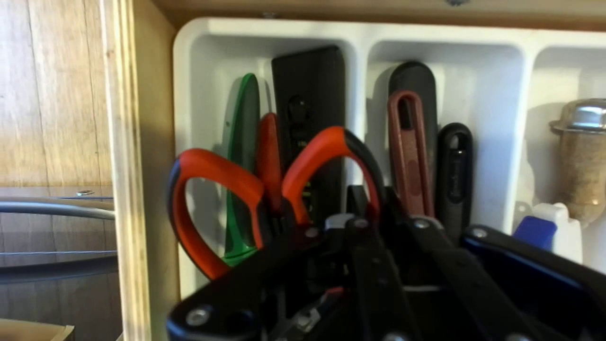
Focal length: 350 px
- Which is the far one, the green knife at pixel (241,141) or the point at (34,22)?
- The point at (34,22)
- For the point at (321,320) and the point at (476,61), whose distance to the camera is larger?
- The point at (476,61)
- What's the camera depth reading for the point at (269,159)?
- 210 mm
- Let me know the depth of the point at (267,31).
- 187 mm
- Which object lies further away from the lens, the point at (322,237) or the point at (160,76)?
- The point at (160,76)
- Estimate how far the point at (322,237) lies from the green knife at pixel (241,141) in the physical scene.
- 117 mm
